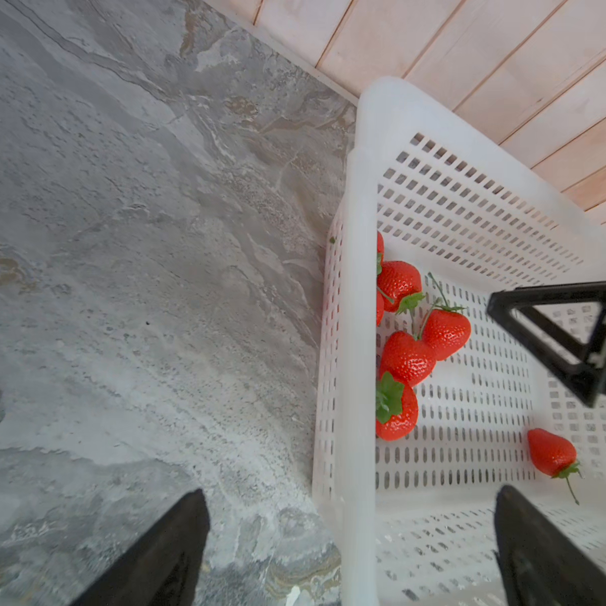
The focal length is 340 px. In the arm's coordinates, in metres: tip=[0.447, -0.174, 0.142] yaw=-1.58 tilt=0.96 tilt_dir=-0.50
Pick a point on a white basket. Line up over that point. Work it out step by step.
White basket: pixel (467, 215)
Going straight down, the gripper lands at: (228, 469)
Error right in the picture ≈ 0.152 m
Error up in the picture ≈ 0.175 m
Picture right, in the arm's axes = (cos(yaw), sin(yaw)) = (cos(-1.58), sin(-1.58)) = (-0.009, -1.000)
Picture up, in the arm's axes = (-sin(yaw), cos(yaw)) = (1.000, -0.009)
Move = error right × picture right + error up × picture up = 0.152 × (-0.009, -1.000) + 0.175 × (1.000, -0.009) = (0.174, -0.154) m
Goal = tip + move = (0.447, -0.174) + (0.174, -0.154) = (0.621, -0.328) m
Length of the move = √(0.174² + (-0.154)²) = 0.232 m
Lined up already (within 0.02 m)? 0.232 ≥ 0.02, so no
